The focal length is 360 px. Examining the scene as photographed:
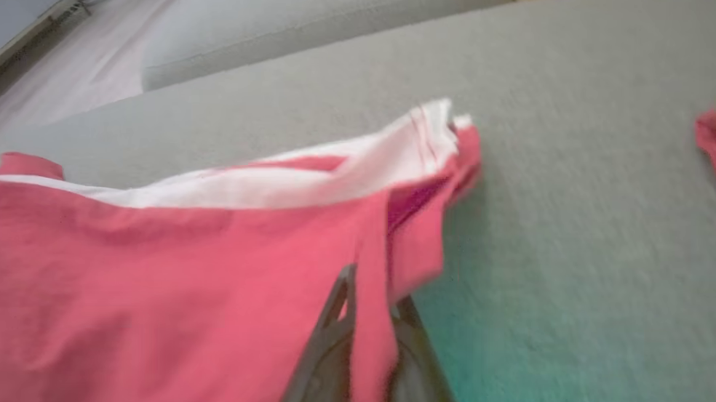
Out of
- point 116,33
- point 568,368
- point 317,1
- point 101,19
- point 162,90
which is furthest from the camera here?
point 101,19

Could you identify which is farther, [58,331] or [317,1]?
[317,1]

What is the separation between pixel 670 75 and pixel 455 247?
15.5cm

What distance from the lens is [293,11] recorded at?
0.50 m

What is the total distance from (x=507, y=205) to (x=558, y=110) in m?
0.07

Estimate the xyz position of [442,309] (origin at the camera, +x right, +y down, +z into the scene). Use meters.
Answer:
(0.032, 0.041, 0.132)

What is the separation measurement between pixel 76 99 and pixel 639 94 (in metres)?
1.95

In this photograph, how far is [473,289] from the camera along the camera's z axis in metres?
0.13

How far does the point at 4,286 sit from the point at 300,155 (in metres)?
0.16

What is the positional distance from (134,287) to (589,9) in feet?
1.09

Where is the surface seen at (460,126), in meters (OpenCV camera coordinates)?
(0.047, -0.034, 0.169)

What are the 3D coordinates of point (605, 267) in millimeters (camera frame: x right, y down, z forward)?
(91, 24, 127)

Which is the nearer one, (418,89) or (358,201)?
(358,201)

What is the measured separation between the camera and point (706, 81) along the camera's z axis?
17.8cm

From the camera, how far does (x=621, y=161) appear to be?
0.513 ft

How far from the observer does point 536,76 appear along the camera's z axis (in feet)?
0.69

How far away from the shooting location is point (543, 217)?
14.6 centimetres

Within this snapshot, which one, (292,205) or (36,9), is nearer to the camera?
(292,205)

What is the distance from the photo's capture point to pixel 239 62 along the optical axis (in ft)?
1.72

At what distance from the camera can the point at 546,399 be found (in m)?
0.10

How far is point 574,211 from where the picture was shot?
0.475ft

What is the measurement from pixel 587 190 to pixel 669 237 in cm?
3.5

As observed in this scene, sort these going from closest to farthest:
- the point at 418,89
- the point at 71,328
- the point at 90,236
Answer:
the point at 71,328, the point at 90,236, the point at 418,89
